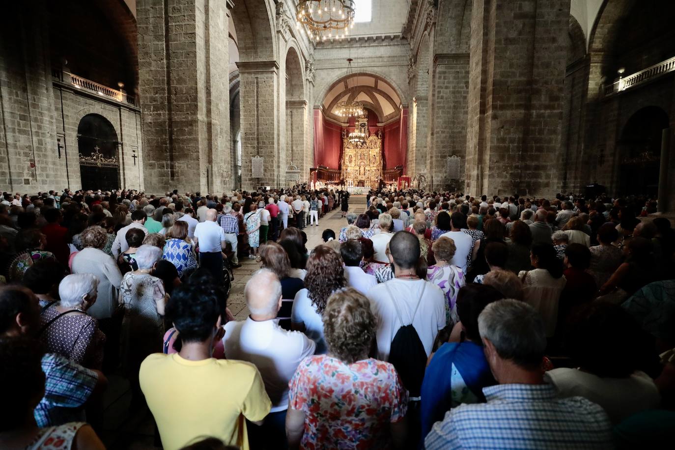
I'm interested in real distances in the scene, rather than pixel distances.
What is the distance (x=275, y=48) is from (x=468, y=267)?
48.9 feet

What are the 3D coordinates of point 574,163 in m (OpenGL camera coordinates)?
(11.73, 3.03, -16.56)

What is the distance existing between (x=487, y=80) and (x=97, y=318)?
9.66 meters

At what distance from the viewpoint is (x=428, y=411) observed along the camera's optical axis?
61.1 inches

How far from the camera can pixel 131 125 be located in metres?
18.5

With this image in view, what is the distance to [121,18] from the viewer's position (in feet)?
56.6

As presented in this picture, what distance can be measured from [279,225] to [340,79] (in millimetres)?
19555

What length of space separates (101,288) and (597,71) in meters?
20.7

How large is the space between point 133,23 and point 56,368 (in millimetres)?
21360

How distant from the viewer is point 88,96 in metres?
15.5

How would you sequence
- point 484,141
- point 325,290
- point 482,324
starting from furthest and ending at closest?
point 484,141, point 325,290, point 482,324

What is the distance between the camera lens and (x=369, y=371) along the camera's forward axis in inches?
57.2

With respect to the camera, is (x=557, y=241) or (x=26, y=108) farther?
(x=26, y=108)

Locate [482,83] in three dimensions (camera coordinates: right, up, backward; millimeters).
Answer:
(3831, 3740, -8859)

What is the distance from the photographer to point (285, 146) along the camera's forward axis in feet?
57.1

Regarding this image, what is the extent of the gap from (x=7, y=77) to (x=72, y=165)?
13.0 feet

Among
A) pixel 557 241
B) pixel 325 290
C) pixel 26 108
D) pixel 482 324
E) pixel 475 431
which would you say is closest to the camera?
pixel 475 431

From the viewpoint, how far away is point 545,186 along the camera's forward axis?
8.70 metres

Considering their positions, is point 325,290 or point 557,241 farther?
point 557,241

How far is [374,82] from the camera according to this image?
30.3 m

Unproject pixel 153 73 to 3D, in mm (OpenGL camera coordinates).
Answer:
(-4992, 4088, -9055)

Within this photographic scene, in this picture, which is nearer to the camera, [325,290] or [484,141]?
[325,290]

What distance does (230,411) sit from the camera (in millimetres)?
1381
